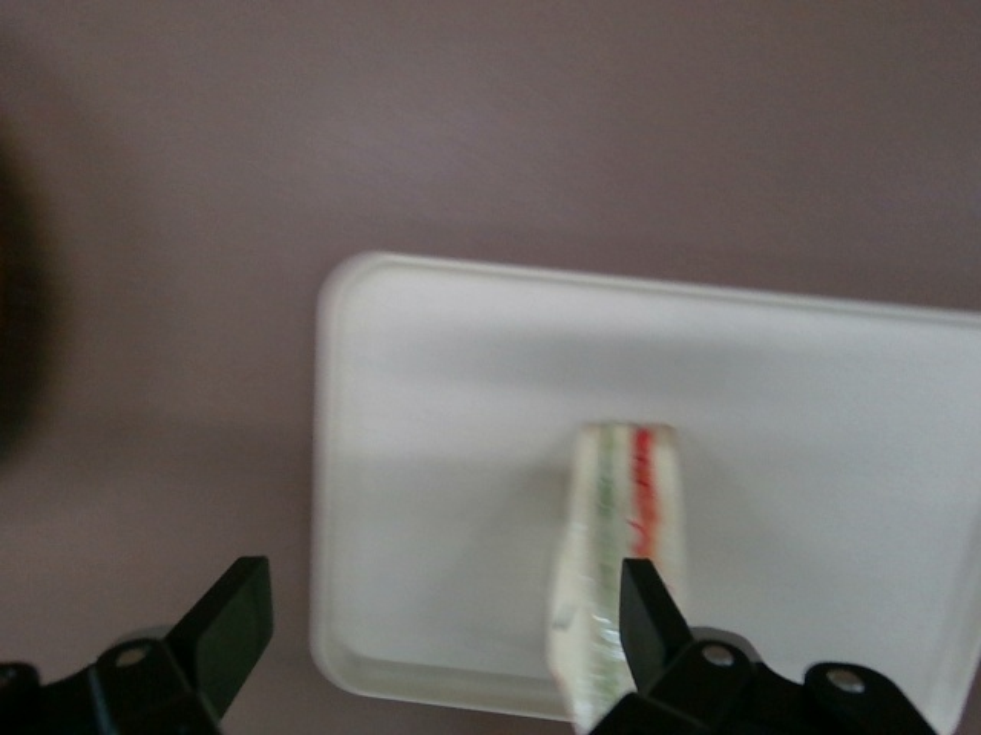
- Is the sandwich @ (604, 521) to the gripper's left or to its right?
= right
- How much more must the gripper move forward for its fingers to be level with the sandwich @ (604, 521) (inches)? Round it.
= 5
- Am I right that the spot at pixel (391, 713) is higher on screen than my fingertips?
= no
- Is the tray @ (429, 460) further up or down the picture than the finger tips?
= up
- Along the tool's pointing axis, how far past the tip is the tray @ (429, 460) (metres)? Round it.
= 0.17
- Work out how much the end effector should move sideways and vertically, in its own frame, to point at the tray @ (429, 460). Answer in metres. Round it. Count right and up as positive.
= -0.02, -0.02
